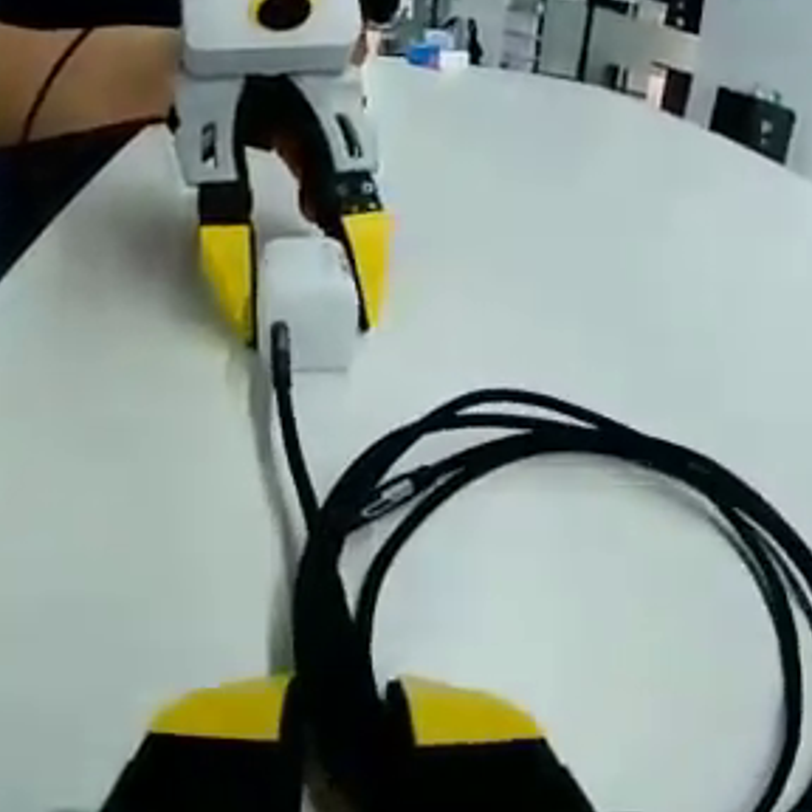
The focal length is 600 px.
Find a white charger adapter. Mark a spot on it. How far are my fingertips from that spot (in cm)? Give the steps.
Where the fingertips would meet: at (393, 668), depth ≈ 12.8 cm
White charger adapter: at (305, 291), depth ≈ 20.4 cm
Ahead = object depth - fingertip depth = 20.4 - 12.8 = 7.6 cm
Right of the fingertips ≈ -2.5 cm
Down from the fingertips ≈ -10.2 cm
Distance = √(ahead² + right² + down²) = √(7.6² + (-2.5)² + (-10.2)²) = 13.0 cm
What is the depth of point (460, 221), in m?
0.37
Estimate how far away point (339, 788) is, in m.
0.11
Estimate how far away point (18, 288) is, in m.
0.28
